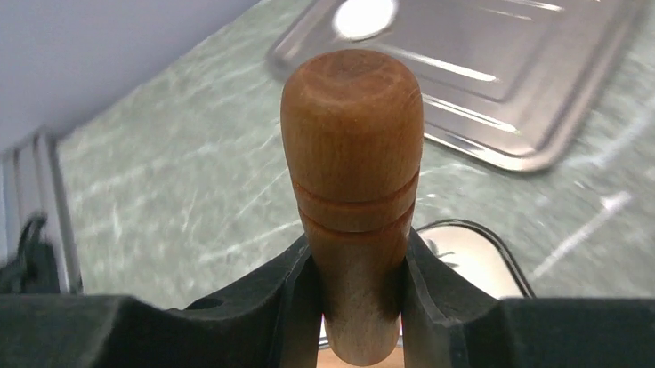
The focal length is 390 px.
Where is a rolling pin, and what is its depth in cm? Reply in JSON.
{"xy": [352, 134], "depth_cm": 7.0}
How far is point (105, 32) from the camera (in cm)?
49.1
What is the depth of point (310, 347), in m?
0.095
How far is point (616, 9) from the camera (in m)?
0.366
